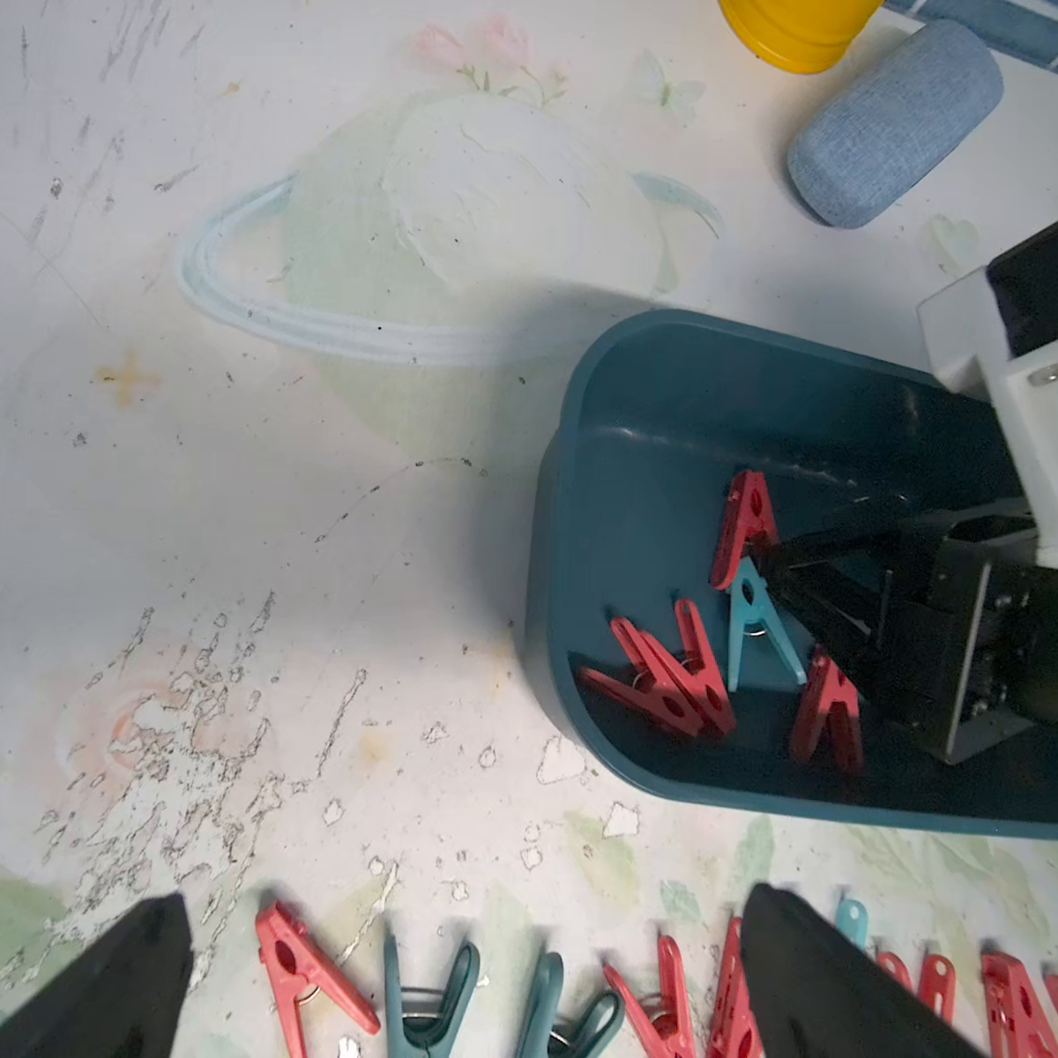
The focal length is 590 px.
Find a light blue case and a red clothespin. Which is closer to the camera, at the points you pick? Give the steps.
Light blue case: pixel (908, 112), depth ≈ 31.3 cm
Red clothespin: pixel (302, 972), depth ≈ 20.9 cm
Comparison: 20.9 < 31.3
Closer: red clothespin
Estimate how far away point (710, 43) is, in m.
0.344
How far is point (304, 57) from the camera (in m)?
0.285
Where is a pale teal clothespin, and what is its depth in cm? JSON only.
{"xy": [749, 600], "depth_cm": 27.4}
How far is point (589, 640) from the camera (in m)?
0.257
